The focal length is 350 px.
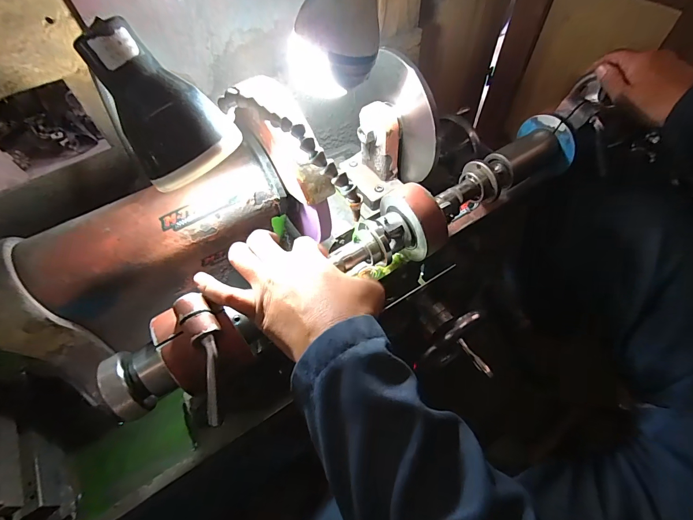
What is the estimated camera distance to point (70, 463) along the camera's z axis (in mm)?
451

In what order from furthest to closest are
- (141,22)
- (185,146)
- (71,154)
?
(71,154) > (141,22) > (185,146)

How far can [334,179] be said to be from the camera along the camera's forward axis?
30.8cm

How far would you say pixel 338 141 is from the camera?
0.703 meters

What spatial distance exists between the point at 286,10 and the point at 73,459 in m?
0.711

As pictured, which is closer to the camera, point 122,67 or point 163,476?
point 122,67

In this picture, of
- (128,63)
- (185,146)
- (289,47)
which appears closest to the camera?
(128,63)

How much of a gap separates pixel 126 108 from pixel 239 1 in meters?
0.375

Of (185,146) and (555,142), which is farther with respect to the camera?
(555,142)

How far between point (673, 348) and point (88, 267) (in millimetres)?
648

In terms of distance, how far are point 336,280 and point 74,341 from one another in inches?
12.58

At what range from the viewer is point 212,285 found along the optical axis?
0.296m

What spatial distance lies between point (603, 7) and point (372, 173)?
3.462 feet

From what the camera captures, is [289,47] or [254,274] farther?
[289,47]

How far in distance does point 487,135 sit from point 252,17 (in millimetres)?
1132

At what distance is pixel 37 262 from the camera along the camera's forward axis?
334mm

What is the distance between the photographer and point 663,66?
15.75 inches

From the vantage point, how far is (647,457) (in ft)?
1.180

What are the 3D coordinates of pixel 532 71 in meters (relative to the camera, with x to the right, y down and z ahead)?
(0.679, -0.690, 1.280)

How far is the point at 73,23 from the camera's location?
0.447 m

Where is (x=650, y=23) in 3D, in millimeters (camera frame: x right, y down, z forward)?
(904, -701, 1040)

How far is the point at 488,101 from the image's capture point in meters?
1.432

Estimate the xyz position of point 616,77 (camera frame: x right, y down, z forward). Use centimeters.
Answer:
(33.3, -22.6, 43.2)
